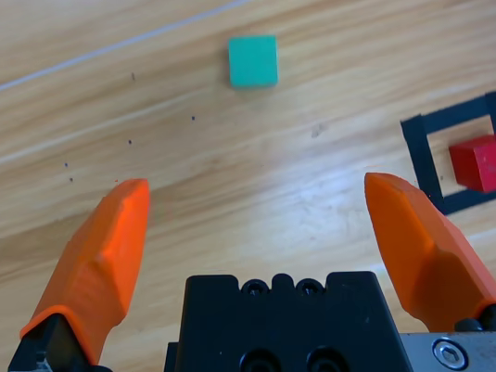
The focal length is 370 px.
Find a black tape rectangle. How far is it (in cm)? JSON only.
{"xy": [421, 157], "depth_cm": 35.1}
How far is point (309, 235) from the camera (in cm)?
36.4
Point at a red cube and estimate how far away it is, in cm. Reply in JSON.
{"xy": [489, 162], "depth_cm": 31.0}
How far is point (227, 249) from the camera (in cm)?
36.8
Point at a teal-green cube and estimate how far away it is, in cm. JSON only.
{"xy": [252, 61], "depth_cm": 30.7}
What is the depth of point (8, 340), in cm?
38.6
